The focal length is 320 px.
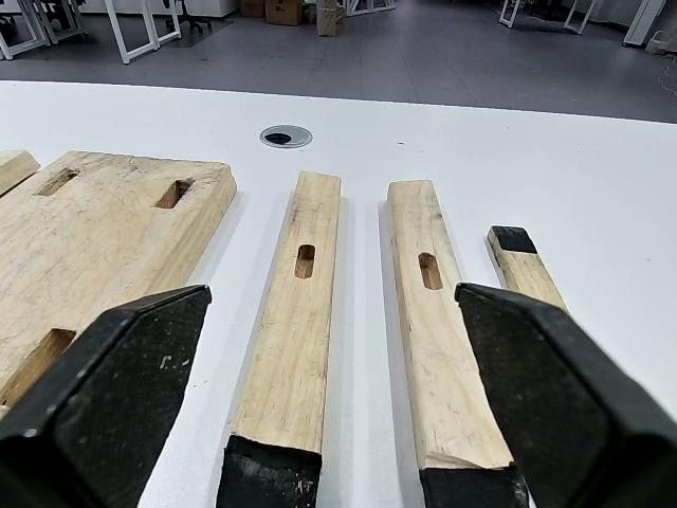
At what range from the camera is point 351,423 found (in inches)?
5.97

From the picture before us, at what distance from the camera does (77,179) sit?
23.9 centimetres

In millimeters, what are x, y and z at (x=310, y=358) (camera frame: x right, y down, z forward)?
(-12, 39, 147)

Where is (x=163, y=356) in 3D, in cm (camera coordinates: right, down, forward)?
(-4.0, 2.0, 7.6)

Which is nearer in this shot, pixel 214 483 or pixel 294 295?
pixel 214 483

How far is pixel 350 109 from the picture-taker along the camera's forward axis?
1.396ft

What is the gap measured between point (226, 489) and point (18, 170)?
0.322m

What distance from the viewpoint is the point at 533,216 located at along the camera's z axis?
0.901 feet

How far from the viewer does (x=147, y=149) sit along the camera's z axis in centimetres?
32.6

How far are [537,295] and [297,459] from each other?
167mm

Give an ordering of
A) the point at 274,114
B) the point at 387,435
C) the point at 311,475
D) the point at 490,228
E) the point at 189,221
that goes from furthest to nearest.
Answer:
the point at 274,114 > the point at 490,228 > the point at 189,221 > the point at 387,435 > the point at 311,475

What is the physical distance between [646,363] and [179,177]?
0.328 metres

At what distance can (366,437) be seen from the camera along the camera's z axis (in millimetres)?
148

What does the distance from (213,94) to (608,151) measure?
0.498m

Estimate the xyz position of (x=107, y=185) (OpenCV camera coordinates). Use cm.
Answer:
(-16.6, -6.3, 23.4)

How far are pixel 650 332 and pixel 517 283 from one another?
0.272 feet

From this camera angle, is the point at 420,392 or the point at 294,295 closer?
the point at 420,392

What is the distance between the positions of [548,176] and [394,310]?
249mm

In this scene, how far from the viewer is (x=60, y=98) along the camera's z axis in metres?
0.412

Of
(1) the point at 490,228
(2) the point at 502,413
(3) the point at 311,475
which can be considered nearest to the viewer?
(2) the point at 502,413

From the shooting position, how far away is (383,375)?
0.554 feet

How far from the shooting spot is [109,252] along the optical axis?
0.186 metres
